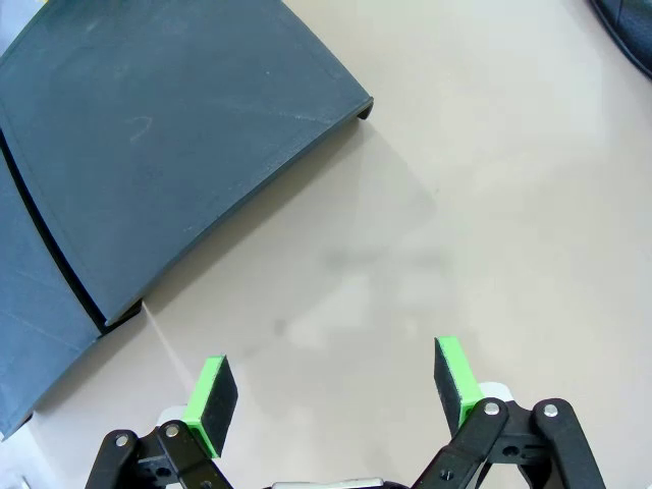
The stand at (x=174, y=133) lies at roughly 20.0 cm from the camera.
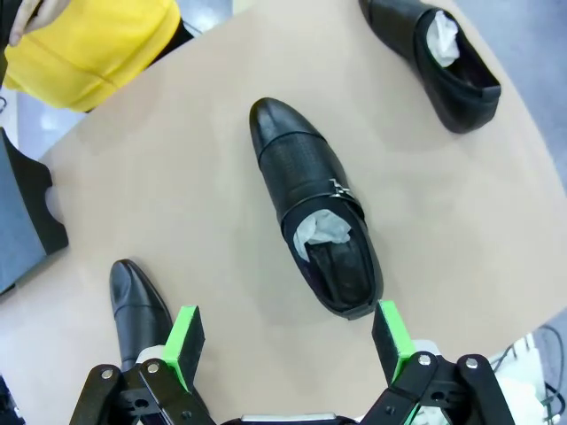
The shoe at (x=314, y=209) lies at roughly 29.3 cm from the camera.
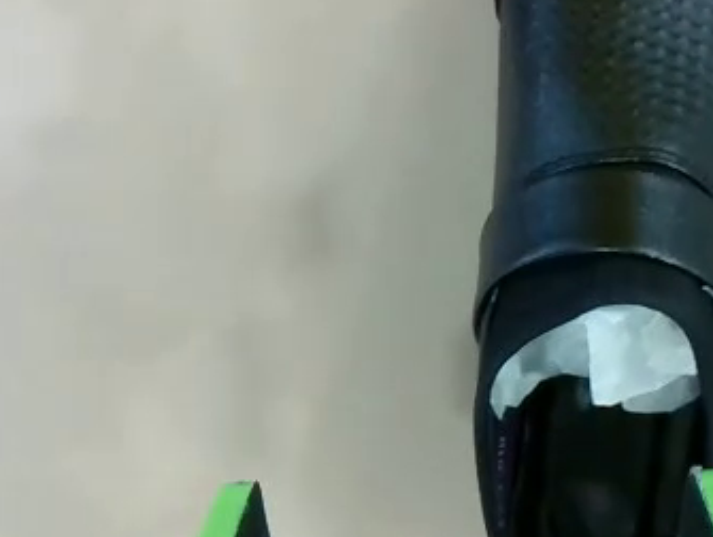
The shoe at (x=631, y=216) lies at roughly 16.3 cm from the camera.
